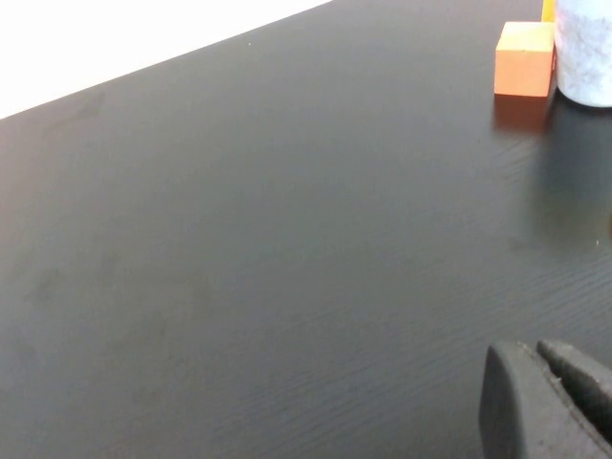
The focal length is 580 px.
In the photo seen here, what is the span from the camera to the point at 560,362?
0.101 metres

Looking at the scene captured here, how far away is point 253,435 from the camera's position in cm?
27.6

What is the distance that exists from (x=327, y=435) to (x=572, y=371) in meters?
0.187

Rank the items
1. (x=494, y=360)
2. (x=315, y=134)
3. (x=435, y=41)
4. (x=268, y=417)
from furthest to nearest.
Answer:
(x=435, y=41) → (x=315, y=134) → (x=268, y=417) → (x=494, y=360)

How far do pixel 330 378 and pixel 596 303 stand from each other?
0.448 feet

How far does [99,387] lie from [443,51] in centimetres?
37.4

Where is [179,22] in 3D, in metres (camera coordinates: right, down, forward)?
(-0.126, -0.208, 0.573)

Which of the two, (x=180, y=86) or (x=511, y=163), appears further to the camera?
(x=180, y=86)

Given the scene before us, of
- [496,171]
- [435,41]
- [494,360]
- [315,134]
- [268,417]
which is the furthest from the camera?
[435,41]

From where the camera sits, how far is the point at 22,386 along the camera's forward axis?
32.5cm

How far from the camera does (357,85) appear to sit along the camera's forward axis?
482 mm

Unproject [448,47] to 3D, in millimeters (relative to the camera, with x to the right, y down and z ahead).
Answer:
(119, -159, 497)

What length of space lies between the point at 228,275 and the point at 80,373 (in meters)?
0.097

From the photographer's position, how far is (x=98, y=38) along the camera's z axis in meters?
0.559

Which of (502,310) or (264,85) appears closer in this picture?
(502,310)

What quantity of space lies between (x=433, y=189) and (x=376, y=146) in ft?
0.212

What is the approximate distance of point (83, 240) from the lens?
40.5 centimetres

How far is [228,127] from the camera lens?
1.552 feet

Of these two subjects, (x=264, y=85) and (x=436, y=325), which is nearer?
(x=436, y=325)

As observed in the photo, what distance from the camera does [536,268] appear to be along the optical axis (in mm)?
313

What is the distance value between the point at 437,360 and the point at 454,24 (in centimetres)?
35.1

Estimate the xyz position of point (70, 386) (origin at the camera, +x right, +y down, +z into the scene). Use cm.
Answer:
(-12.9, 8.2, 31.8)

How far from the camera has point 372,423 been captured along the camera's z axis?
0.268 m
